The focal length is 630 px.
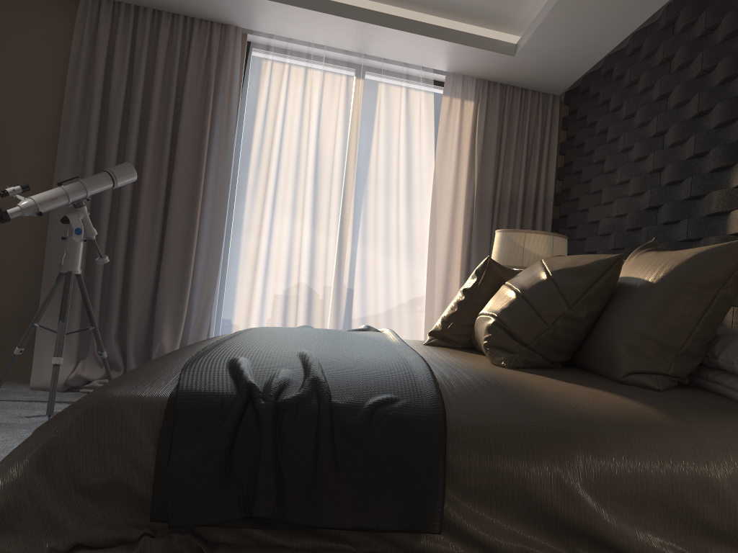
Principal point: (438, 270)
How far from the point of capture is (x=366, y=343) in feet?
6.99

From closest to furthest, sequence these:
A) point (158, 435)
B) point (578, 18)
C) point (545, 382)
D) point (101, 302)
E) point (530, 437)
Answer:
1. point (158, 435)
2. point (530, 437)
3. point (545, 382)
4. point (578, 18)
5. point (101, 302)

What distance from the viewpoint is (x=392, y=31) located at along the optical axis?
414cm

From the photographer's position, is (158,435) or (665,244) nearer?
(158,435)

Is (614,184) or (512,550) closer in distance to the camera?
(512,550)

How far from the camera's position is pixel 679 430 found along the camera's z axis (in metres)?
1.48

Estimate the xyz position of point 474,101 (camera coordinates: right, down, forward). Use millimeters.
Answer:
(279, -1305, 4912)

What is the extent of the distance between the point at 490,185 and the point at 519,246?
4.45 feet

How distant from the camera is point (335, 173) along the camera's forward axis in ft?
15.1

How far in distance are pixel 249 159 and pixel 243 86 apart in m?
0.50

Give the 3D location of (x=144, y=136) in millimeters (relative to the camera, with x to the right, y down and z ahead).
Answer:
(-1937, -882, 4177)

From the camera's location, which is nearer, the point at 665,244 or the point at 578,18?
the point at 665,244

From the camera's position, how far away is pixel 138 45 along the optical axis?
414 cm

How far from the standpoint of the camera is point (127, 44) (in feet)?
13.5

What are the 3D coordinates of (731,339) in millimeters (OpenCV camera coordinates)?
(865, 205, 1876)

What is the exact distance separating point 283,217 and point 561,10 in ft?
7.42

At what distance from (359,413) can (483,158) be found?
380cm

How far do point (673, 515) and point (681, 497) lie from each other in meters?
0.04

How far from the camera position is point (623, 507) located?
1.37m

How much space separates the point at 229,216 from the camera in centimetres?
434

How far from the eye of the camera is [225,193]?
428 centimetres

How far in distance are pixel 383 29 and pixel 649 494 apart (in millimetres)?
3521

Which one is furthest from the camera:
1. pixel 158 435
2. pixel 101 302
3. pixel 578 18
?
pixel 101 302
